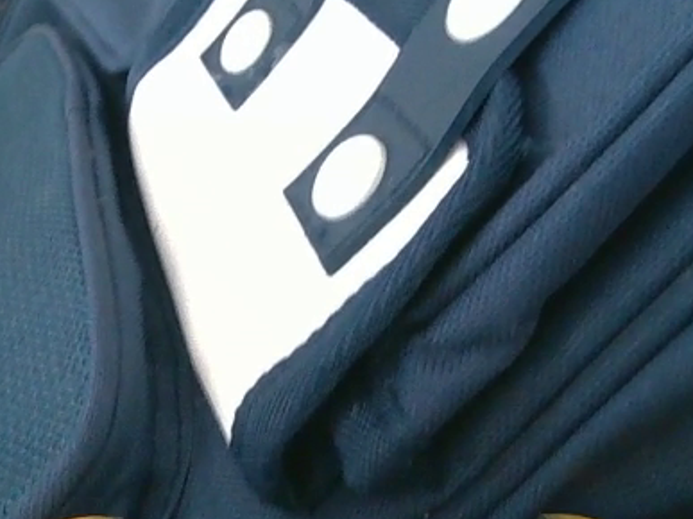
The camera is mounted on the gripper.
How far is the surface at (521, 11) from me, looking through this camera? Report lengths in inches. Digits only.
3.4
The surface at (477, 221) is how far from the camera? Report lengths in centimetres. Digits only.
8.7
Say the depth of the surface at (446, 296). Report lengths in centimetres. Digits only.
8.7
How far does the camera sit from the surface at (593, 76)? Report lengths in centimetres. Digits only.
8.2
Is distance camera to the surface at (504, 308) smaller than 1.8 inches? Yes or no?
No.
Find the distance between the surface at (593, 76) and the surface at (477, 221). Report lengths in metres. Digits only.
0.021
